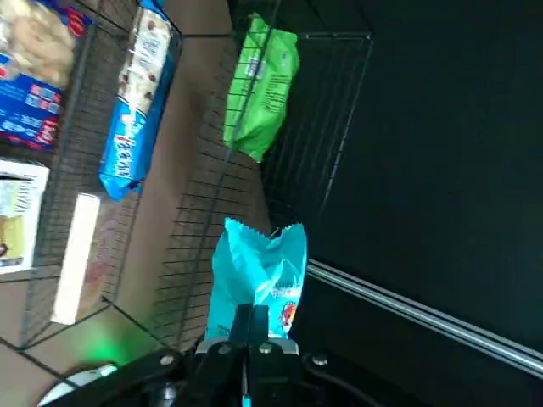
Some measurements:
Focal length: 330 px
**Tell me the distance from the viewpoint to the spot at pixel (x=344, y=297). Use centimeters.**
Approximately 98.8 cm

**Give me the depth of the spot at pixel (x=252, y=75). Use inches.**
Approximately 11.3 in

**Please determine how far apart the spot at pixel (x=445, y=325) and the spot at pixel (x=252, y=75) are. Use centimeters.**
Approximately 83.3 cm

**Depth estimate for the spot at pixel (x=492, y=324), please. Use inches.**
Approximately 31.1 in

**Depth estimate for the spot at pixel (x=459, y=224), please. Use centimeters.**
Approximately 75.8 cm

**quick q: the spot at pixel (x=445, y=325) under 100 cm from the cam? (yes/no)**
Yes

